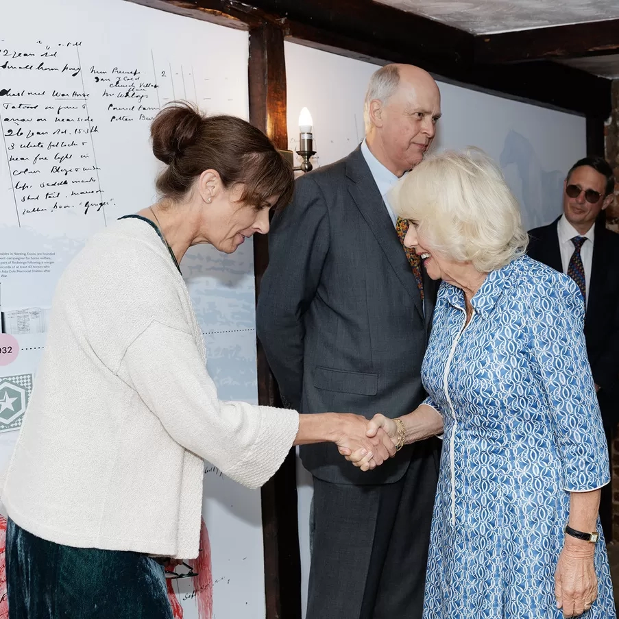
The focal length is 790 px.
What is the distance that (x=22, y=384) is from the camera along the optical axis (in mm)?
2131

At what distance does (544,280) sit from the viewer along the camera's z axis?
1770mm

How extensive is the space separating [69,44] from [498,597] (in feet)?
5.96

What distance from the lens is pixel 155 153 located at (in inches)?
70.0

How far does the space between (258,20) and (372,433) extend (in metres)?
1.47

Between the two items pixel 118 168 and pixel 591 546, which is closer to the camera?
pixel 591 546

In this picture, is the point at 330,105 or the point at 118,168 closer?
the point at 118,168

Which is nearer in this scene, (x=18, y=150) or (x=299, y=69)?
(x=18, y=150)

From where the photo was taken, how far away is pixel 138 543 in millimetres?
1534

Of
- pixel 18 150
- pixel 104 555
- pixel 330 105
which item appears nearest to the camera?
pixel 104 555

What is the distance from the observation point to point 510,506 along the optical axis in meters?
1.80

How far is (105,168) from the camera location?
229cm

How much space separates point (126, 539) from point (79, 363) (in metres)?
0.35

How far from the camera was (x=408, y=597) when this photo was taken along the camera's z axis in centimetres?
262

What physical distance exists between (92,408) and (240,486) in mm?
1361

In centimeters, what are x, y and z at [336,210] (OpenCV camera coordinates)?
(8, -31, 242)

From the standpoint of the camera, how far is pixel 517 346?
5.76 ft

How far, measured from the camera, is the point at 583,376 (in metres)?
1.71

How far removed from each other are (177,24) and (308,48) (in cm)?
61

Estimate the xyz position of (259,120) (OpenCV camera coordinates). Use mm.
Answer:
(-172, -648, 2697)

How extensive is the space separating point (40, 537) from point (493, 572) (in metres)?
1.01

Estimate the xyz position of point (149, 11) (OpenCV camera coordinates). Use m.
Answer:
(-0.48, -0.90, 2.38)

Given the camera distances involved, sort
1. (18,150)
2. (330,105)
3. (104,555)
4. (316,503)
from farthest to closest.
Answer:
1. (330,105)
2. (316,503)
3. (18,150)
4. (104,555)
